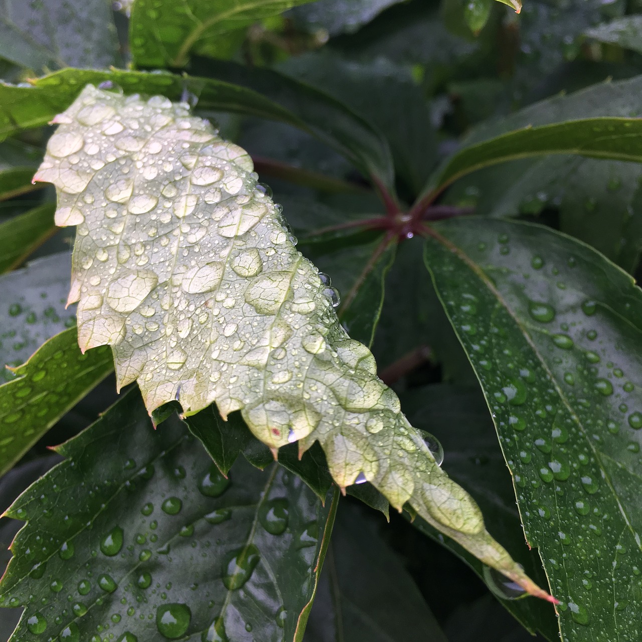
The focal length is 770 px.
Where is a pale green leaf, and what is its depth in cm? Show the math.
Position in the image: (228, 301)
Endpoints: (59, 116), (536, 594)
Span in the image = √((536 − 59)² + (594 − 116)²) = 675 px
Actual span ≈ 7.9 cm
Depth = focal length × actual span ÷ span in the image = 770 × 7.9 ÷ 675 = 9.0 cm
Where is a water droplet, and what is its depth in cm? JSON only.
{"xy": [239, 566], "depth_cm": 10.3}
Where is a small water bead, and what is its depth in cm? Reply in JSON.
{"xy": [502, 585], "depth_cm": 9.7}
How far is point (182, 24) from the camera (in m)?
0.12
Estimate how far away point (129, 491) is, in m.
0.10
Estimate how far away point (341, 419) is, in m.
0.08
